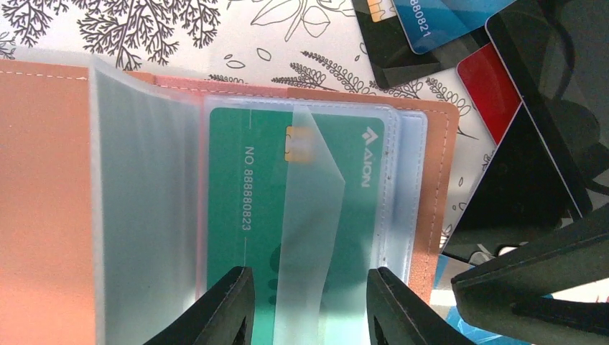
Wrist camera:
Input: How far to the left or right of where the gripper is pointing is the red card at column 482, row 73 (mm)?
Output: 59 to the right
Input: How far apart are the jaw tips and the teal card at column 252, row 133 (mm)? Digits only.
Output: 50
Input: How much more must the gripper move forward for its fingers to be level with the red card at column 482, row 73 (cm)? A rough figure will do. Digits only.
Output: 4
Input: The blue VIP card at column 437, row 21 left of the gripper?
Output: nope
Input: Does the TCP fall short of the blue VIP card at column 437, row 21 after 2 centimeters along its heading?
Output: yep
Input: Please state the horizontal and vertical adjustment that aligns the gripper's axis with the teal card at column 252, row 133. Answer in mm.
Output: 19 to the left; 42 up
